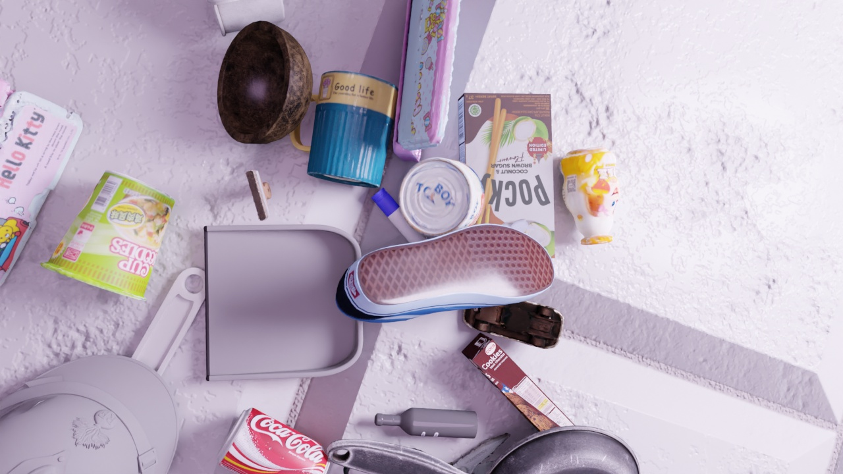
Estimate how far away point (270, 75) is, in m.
0.594
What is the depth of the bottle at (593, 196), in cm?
68.9
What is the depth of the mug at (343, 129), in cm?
64.3
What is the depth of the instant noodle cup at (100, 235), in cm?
59.8
